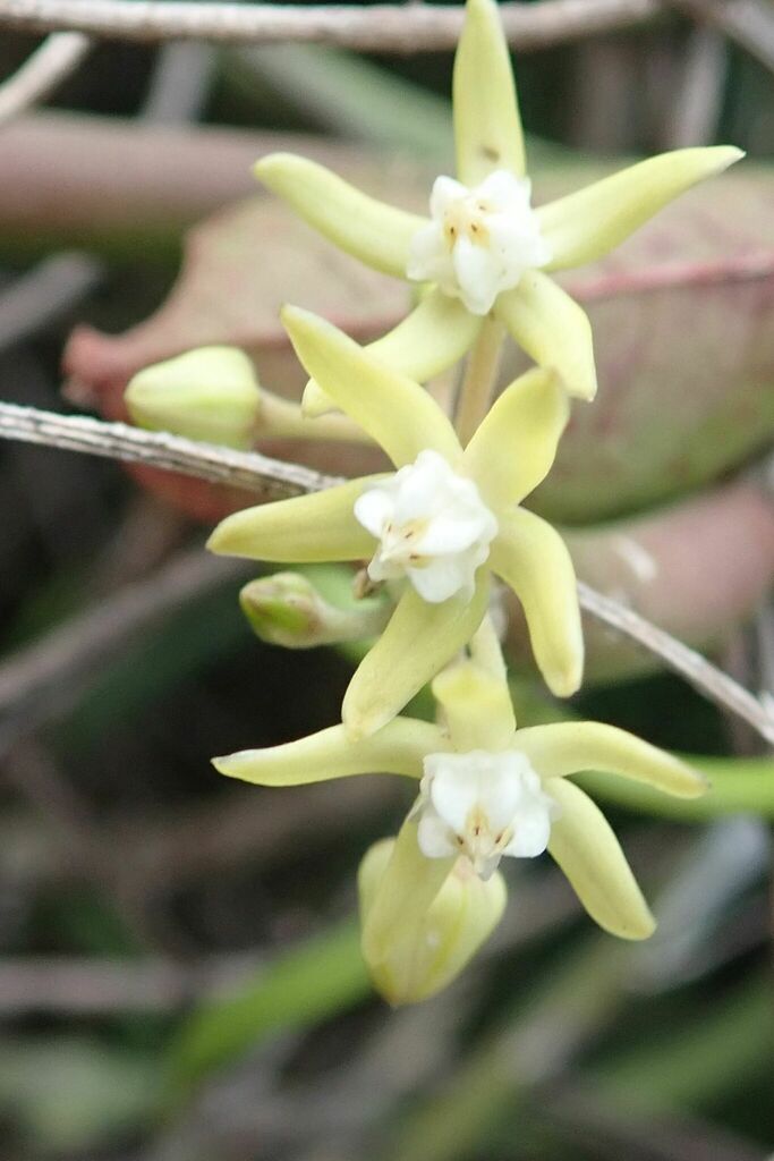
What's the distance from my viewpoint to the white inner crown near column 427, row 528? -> 83 millimeters
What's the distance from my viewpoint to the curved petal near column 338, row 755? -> 86 millimeters
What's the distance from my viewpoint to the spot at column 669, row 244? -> 119 millimeters
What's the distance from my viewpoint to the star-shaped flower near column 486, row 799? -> 87 millimeters
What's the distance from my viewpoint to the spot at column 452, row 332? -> 92 millimeters
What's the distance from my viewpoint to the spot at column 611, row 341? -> 115 millimeters
